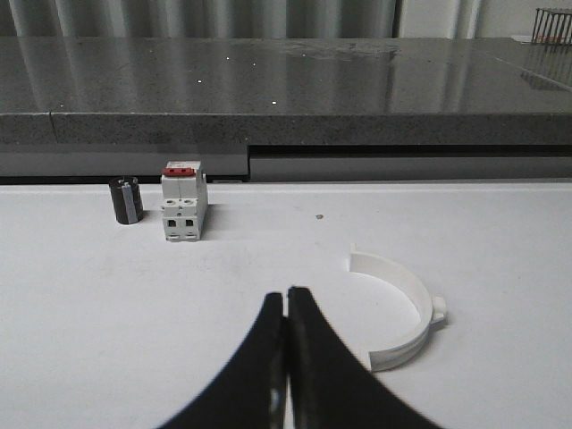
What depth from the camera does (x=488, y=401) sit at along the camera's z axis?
11.61 inches

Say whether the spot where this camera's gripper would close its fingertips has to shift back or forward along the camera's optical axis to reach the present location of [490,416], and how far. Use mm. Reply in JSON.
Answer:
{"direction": "forward", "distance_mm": 168}

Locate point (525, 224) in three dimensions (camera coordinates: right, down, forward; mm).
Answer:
(266, 23, 488)

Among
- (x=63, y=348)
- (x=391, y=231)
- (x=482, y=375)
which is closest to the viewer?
(x=482, y=375)

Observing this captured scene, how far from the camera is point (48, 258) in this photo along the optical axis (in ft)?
1.433

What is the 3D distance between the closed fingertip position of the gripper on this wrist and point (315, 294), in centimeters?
27.8

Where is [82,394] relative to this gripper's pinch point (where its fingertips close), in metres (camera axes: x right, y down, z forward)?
(-0.139, 0.097, 0.184)

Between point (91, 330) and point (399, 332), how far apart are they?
244 mm

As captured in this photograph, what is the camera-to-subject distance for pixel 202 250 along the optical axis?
0.447 meters

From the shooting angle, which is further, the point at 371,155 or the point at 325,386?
the point at 371,155

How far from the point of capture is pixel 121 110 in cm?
53.5

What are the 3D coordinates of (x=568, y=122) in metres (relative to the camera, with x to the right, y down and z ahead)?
(0.338, -0.096, 0.525)

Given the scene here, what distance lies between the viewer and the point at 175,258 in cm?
43.5

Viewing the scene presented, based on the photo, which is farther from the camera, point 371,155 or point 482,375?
point 371,155

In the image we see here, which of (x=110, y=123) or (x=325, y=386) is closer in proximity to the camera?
(x=325, y=386)

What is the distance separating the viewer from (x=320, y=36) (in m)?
1.208

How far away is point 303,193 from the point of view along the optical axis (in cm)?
55.4

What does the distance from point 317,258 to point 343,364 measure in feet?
1.177

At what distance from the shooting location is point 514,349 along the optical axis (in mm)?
334

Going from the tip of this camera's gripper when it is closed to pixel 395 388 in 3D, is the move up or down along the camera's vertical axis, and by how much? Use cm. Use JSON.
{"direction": "down", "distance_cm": 9.4}

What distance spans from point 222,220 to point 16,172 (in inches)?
11.57

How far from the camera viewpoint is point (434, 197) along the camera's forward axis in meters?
0.544

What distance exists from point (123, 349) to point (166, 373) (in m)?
0.043

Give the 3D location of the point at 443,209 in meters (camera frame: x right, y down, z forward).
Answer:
(0.188, 0.006, 0.518)

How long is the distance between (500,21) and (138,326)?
1.111 m

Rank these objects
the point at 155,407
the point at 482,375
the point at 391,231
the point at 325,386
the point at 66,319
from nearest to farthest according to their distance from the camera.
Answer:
the point at 325,386
the point at 155,407
the point at 482,375
the point at 66,319
the point at 391,231

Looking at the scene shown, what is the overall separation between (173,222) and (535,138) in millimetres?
435
